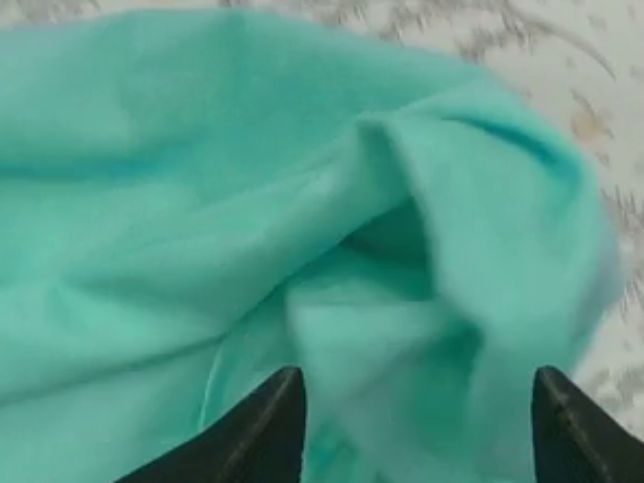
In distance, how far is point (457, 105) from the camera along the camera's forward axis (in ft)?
0.783

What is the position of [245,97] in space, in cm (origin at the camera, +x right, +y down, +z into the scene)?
(-2.4, -4.6, 28.0)

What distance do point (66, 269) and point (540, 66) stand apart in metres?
0.187

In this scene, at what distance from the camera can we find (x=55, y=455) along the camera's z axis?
29.0 centimetres

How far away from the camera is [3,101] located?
0.925 ft

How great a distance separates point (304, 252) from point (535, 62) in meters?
0.132

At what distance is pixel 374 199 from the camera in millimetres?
247

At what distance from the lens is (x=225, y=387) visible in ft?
0.951

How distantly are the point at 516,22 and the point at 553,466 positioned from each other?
0.802 ft

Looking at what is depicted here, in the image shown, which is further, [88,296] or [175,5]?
[175,5]

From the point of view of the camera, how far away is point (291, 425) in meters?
0.135

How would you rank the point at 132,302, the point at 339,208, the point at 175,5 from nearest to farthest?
1. the point at 339,208
2. the point at 132,302
3. the point at 175,5

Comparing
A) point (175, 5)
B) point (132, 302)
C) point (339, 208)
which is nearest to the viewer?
point (339, 208)

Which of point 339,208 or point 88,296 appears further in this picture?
point 88,296

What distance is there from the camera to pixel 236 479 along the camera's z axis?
3.88 inches

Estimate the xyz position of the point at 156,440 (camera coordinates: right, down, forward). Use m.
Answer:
(-0.055, 0.066, 0.291)

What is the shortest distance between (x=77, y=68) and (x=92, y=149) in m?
0.025

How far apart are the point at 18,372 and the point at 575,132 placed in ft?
0.697

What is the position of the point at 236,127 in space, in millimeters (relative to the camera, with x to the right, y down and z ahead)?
(-27, -37, 285)

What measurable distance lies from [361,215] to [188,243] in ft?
0.178

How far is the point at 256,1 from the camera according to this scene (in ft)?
1.133

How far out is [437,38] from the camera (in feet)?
1.095

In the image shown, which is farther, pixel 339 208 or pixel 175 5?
pixel 175 5
